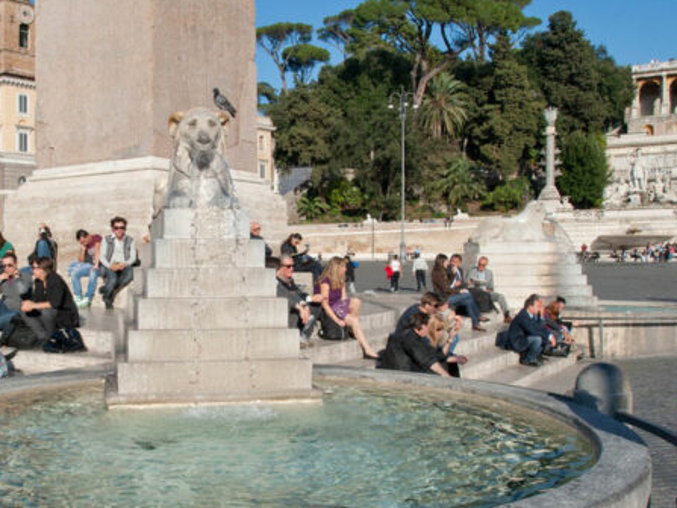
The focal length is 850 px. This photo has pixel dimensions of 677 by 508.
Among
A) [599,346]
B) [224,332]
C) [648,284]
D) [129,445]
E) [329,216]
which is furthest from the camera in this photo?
[329,216]

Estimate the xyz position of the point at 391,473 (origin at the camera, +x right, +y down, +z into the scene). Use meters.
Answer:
(0.26, 1.13, 4.41)

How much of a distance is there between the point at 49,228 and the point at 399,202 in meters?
49.6

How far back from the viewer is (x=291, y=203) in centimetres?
5978

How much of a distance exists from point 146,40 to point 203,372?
5.38 metres

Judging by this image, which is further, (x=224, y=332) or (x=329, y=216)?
(x=329, y=216)

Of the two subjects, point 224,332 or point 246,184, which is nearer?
point 224,332

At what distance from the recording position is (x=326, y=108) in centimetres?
6029

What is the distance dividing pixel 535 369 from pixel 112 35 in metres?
6.68

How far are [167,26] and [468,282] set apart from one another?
22.6 ft

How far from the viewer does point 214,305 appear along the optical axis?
6.06 metres

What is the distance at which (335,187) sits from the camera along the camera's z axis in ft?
200

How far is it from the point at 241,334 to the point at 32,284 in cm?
329

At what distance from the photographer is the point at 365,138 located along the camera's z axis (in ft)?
196

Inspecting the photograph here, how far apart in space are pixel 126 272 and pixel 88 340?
1.17 m

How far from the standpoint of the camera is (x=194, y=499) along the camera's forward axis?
3806 millimetres

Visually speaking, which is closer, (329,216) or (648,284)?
(648,284)

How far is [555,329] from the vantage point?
12.0 metres

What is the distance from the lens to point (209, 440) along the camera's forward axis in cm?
495

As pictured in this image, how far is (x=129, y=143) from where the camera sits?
10196mm

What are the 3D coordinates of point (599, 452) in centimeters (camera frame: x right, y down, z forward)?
(132, 103, 460)

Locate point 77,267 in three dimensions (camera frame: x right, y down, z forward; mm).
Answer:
(-3226, 165, 10192)

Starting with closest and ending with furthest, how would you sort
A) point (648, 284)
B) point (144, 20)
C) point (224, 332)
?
point (224, 332) → point (144, 20) → point (648, 284)
